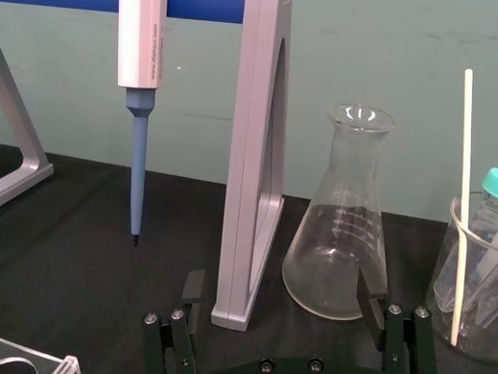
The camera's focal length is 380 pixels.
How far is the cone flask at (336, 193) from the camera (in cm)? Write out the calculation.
True span ≈ 15.5 cm
Endpoints: (333, 319), (339, 107)
Span in the image = √((339 − 333)² + (319 − 107)²) = 212 px
Distance from the camera = focal length × true span ÷ span in the image = 380 × 15.5 ÷ 212 = 27.8 cm
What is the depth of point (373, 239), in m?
0.258
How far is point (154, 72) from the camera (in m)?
0.231
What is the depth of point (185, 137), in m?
0.753
